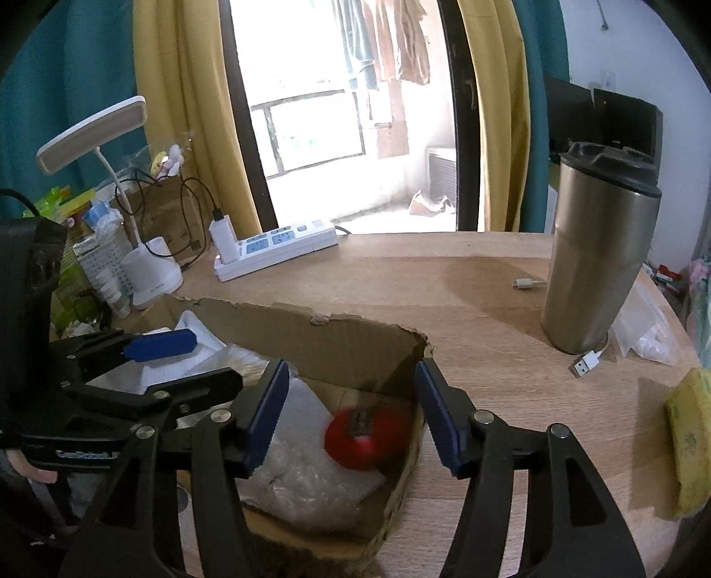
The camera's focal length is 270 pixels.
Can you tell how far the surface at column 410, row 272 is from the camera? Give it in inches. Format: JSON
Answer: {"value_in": 12.7}
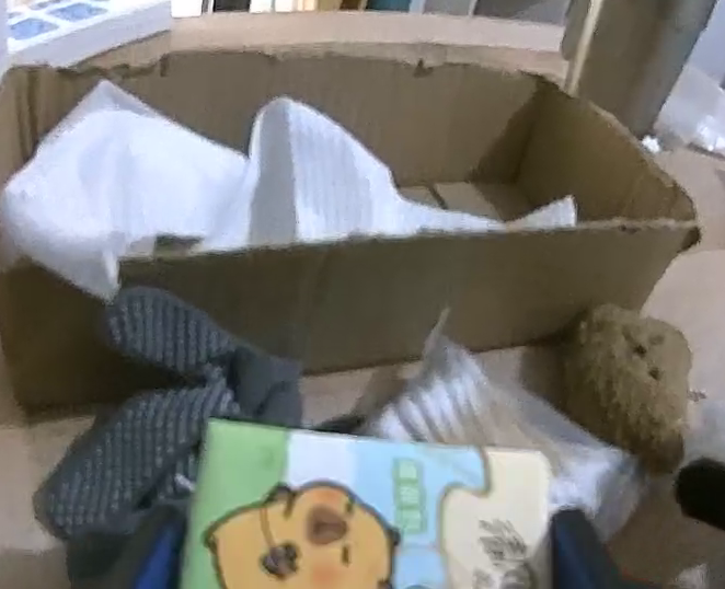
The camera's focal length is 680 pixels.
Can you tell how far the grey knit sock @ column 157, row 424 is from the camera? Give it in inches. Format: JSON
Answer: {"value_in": 7.1}
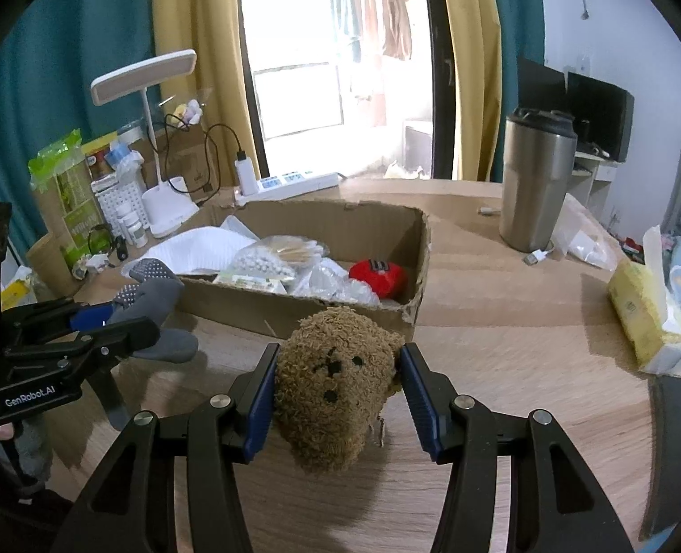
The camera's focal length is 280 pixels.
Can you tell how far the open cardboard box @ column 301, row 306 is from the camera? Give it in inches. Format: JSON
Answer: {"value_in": 6.9}
